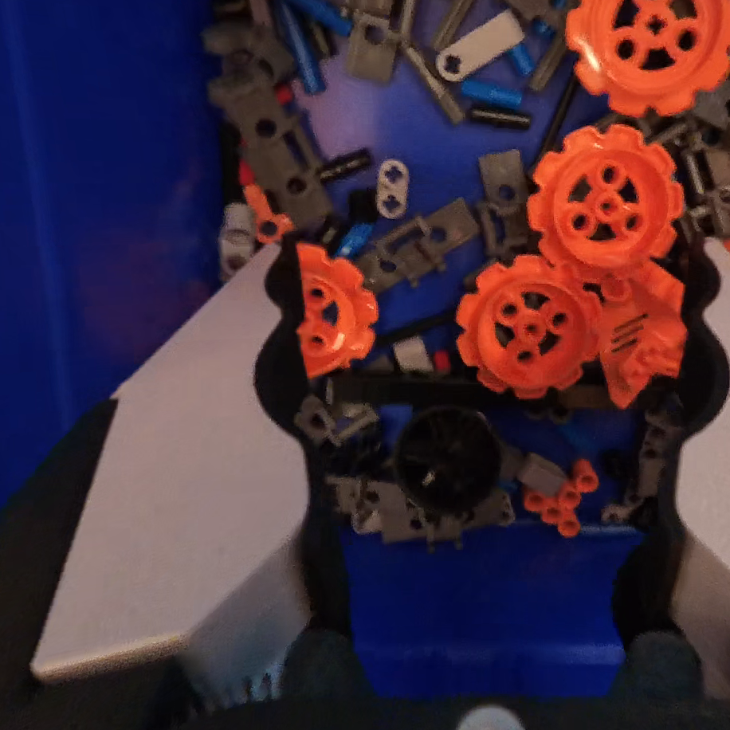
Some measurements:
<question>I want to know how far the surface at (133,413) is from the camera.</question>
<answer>95 millimeters</answer>
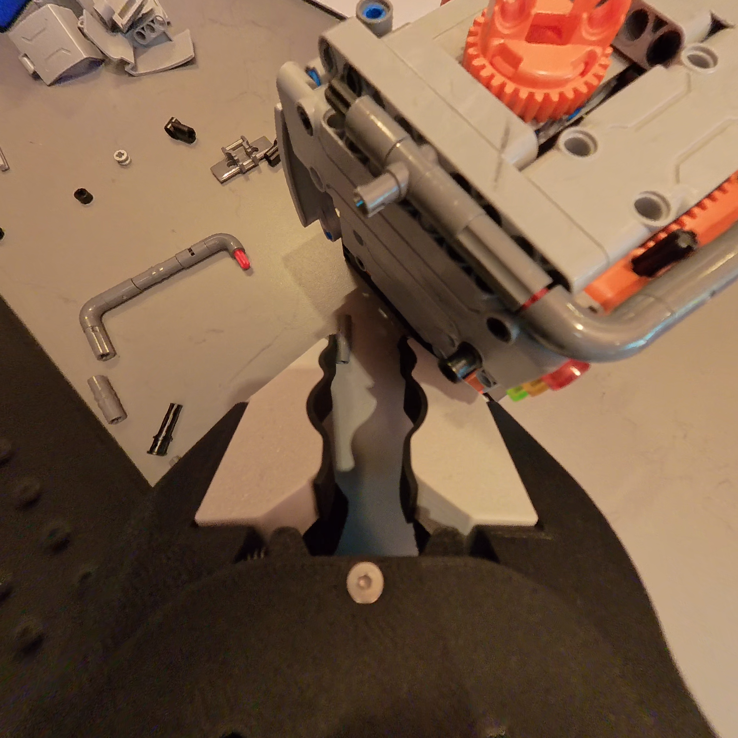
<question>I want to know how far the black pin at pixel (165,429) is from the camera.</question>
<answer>141 millimeters</answer>
